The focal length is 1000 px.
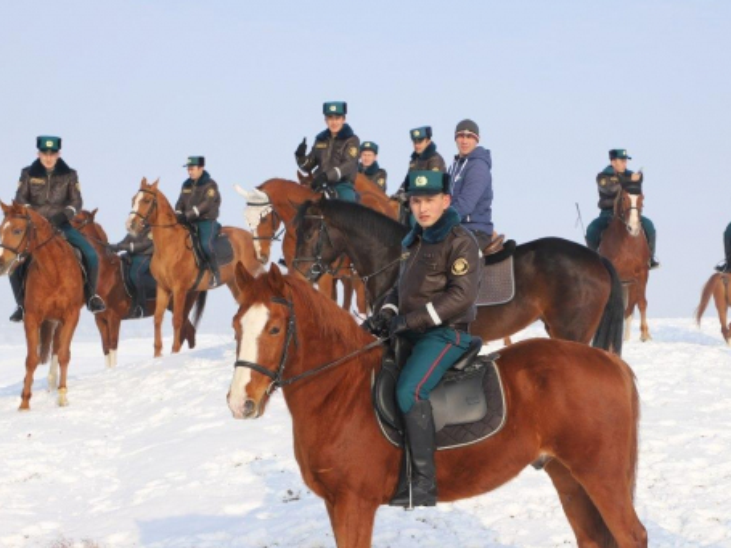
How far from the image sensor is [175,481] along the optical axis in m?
11.8

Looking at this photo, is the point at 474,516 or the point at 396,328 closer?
the point at 396,328

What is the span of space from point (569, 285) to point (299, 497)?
414 centimetres

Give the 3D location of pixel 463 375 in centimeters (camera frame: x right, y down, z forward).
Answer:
(65, 67, 660)

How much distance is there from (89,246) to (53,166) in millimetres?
1479

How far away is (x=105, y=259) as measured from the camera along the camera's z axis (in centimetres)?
2230

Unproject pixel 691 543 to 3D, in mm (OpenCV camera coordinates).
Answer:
(2946, 2439, 8986)

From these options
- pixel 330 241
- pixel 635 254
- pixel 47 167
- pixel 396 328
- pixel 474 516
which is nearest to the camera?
pixel 396 328

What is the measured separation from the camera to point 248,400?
19.2 feet

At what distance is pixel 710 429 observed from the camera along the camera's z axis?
41.1 ft

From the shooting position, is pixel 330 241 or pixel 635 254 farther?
pixel 635 254

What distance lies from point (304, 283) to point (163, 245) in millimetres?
14703

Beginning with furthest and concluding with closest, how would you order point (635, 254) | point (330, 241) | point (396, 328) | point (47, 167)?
point (635, 254) > point (47, 167) > point (330, 241) > point (396, 328)

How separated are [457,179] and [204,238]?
10.1 meters

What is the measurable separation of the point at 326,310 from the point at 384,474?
1.11 meters

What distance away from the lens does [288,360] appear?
6211mm

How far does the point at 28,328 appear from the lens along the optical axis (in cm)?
1646

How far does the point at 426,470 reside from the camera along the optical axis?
639 centimetres

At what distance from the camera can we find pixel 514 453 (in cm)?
658

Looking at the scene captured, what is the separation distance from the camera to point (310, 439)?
6367mm

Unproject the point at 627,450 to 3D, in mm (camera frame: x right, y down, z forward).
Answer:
(1763, 1191, 6706)

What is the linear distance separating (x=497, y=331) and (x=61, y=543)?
17.9ft
